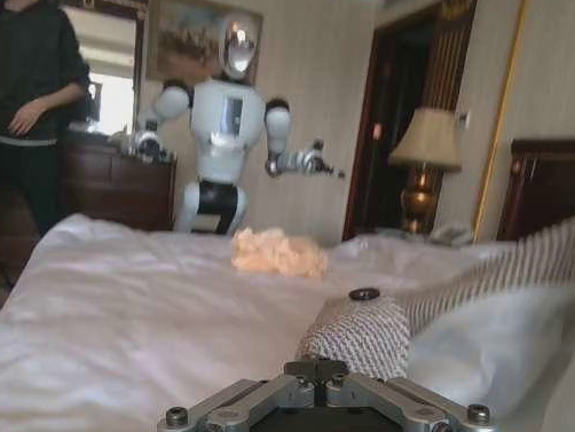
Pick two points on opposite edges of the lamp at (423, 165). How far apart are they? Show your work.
Physical size ≈ 60.4 cm
Opposite edges: (403, 207), (450, 111)
Size in the image = √((450 − 403)² + (207 − 111)²) = 107 px
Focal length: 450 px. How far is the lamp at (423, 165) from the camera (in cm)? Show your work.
Depth = focal length × physical size / size in the image = 450 × 60.4 / 107 = 254.0 cm
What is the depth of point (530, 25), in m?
2.33
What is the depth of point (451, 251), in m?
1.80
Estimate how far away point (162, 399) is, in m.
0.55
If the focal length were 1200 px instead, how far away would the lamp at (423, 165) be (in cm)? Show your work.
Depth = focal length × physical size / size in the image = 1200 × 60.4 / 107 = 677.4 cm
